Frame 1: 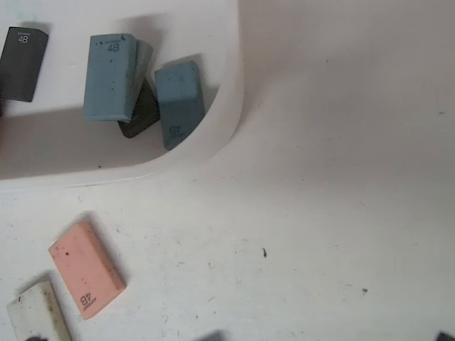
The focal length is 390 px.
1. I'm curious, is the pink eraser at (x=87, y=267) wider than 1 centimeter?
Yep
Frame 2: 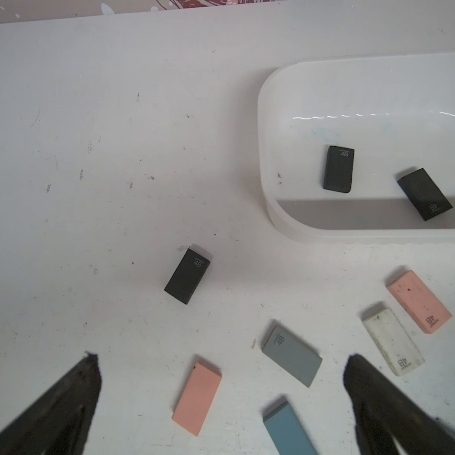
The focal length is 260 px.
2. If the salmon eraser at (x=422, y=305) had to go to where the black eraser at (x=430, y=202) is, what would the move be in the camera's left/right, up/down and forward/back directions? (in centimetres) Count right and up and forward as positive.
(2.7, 8.4, 2.5)
